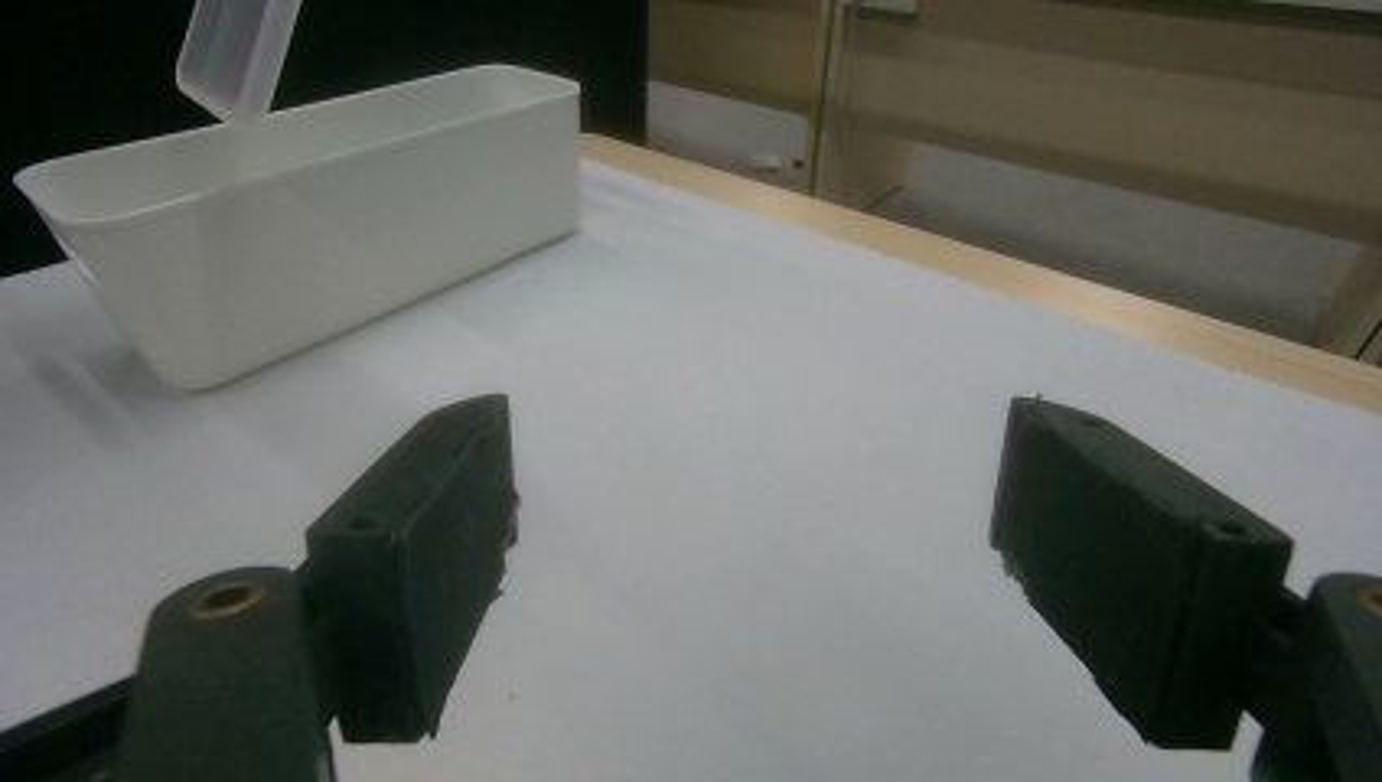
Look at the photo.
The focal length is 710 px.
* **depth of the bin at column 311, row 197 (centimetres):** 34
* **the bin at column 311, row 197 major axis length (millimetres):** 256
